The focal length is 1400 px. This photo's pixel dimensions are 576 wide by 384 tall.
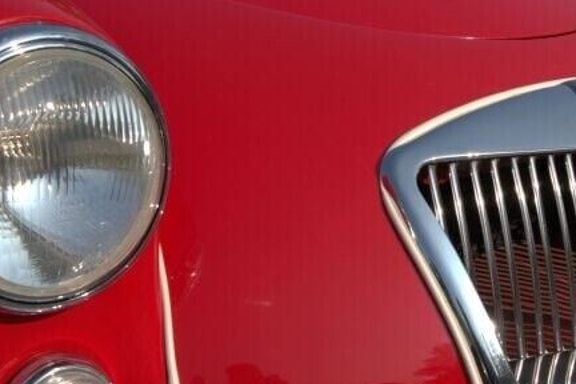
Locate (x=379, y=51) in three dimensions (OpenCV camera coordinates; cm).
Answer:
(14, -21, 208)

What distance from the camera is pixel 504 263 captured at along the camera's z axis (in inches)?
75.9

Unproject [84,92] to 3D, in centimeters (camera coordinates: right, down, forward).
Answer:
(-24, -12, 168)

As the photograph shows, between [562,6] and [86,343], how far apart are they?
107 cm

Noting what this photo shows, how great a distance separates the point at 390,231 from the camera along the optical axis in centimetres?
187

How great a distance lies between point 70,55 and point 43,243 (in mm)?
221

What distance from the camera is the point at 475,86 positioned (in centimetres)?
203

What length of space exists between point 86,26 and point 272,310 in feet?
1.39

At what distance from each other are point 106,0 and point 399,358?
2.26ft

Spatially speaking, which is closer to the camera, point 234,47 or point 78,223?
point 78,223

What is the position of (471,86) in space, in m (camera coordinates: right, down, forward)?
(0.27, -0.15, 2.03)

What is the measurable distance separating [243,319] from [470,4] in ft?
2.48

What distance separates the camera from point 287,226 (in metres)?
1.85

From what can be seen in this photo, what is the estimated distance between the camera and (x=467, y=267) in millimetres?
1902

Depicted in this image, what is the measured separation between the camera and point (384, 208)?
1.88 meters

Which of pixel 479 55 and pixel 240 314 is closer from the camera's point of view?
pixel 240 314

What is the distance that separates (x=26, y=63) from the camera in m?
1.65

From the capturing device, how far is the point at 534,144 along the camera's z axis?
196 centimetres

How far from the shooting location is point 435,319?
184 cm

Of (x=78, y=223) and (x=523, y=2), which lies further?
(x=523, y=2)

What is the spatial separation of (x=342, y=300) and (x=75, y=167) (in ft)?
1.28
